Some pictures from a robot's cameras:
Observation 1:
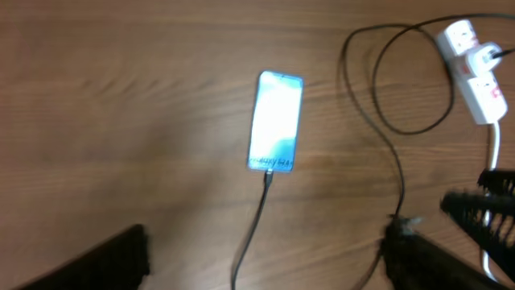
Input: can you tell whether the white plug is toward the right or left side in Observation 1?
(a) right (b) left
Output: (a)
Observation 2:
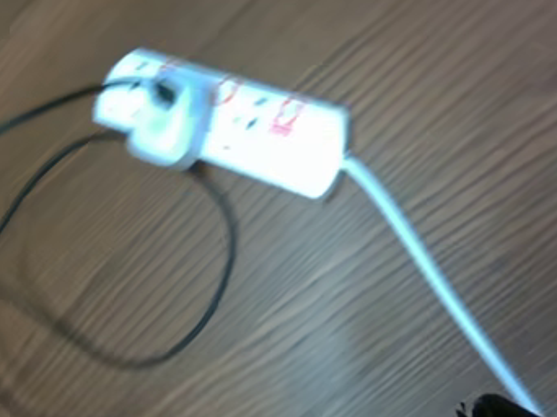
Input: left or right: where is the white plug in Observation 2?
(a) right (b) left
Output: (b)
